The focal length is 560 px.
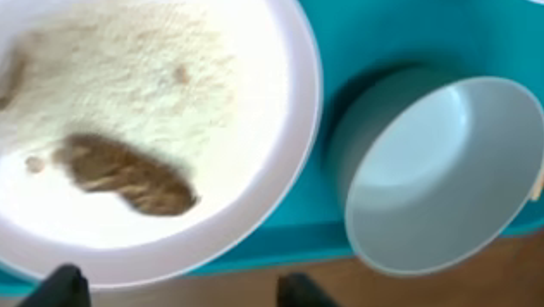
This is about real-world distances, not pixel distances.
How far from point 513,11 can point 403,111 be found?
0.105 metres

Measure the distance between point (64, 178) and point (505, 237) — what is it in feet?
1.048

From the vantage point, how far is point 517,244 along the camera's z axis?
444 millimetres

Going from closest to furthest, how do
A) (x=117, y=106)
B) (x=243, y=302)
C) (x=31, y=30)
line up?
(x=31, y=30) → (x=117, y=106) → (x=243, y=302)

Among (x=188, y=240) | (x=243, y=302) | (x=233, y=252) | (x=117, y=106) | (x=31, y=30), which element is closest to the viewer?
(x=31, y=30)

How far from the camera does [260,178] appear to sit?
0.994ft

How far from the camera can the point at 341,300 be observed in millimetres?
402

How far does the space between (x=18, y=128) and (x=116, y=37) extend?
6.2 cm

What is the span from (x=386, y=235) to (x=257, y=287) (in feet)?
0.282

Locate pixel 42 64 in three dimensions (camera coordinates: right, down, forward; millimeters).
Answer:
(-102, -39, 234)

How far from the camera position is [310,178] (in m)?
0.337

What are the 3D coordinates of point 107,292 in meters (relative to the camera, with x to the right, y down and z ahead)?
(-0.096, 0.080, 0.323)

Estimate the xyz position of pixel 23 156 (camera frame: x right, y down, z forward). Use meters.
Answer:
(-0.117, 0.002, 0.252)

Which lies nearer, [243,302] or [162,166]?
[162,166]

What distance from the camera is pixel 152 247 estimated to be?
11.79 inches

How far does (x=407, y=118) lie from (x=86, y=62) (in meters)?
0.188

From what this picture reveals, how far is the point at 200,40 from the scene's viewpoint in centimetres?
26.1

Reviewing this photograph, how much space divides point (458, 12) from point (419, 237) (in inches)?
5.38

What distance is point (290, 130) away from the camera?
0.296 meters

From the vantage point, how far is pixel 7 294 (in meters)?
0.288

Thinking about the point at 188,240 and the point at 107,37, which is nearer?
the point at 107,37

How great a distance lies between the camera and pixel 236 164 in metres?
0.299

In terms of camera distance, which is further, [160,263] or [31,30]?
[160,263]
